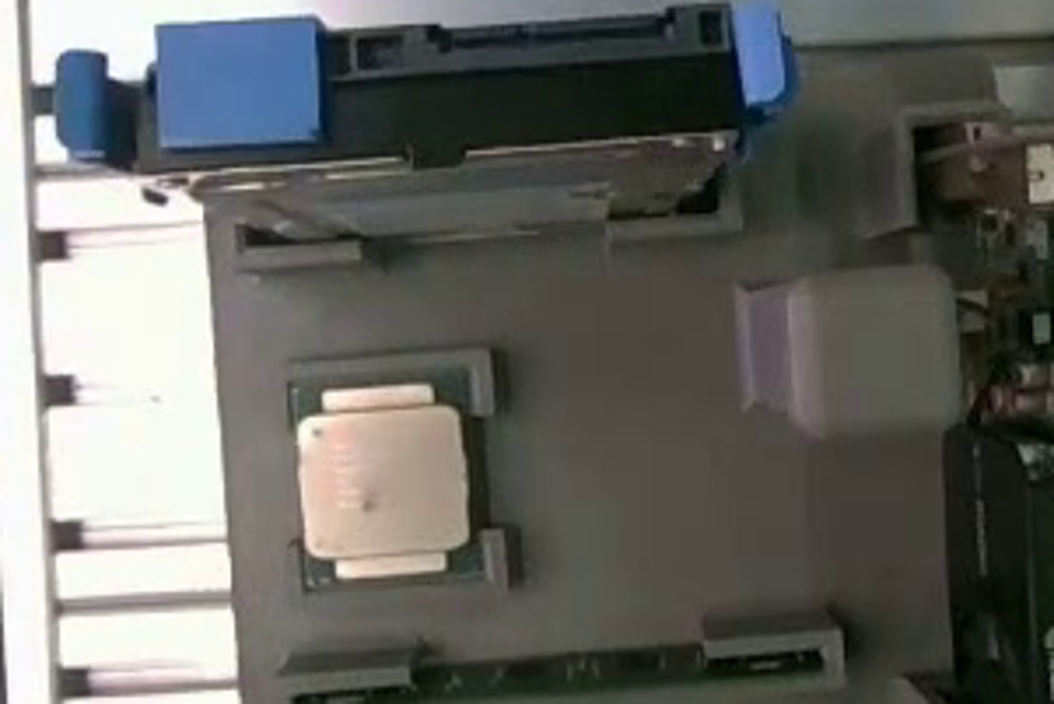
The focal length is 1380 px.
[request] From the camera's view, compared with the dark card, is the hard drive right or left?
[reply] Left
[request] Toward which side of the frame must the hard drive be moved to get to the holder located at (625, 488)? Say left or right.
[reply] Right
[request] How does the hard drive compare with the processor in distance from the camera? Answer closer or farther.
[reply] Closer
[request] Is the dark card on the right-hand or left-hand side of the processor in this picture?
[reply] Right
